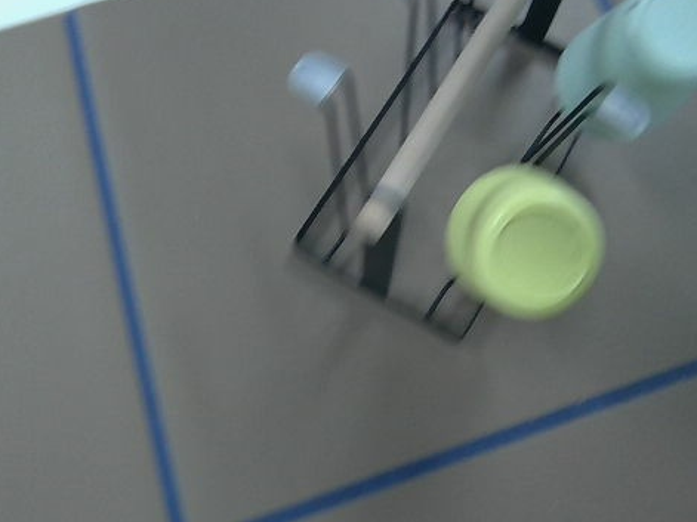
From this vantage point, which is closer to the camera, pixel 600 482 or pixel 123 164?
pixel 600 482

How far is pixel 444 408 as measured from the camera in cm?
44.3

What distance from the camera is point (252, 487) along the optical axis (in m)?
0.432

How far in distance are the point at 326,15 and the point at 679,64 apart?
0.868ft

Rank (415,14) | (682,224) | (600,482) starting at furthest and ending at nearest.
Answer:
(415,14) > (682,224) > (600,482)

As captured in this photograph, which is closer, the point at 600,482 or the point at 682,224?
the point at 600,482

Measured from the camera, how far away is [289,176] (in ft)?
1.576

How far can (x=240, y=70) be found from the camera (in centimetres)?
50.0

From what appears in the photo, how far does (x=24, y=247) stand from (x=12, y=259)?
1.1cm

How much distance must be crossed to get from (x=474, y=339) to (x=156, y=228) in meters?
0.228

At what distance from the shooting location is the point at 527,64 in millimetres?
500

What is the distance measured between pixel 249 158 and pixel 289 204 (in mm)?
45

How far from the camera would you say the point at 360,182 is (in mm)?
478

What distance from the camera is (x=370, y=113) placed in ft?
1.612

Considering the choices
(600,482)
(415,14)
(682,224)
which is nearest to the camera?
(600,482)

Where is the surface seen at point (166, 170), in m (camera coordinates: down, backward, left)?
(-0.064, -0.483, 0.128)

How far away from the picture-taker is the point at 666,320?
0.456 meters

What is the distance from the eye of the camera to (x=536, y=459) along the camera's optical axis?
435 millimetres

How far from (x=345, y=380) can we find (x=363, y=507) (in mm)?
78

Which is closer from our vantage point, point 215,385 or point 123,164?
point 215,385

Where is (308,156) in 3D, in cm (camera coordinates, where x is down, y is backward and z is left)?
(-7.4, -48.4, 2.8)

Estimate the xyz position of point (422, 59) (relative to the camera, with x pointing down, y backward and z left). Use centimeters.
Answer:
(-14.8, -50.1, -5.4)

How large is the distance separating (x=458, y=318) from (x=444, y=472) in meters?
0.097
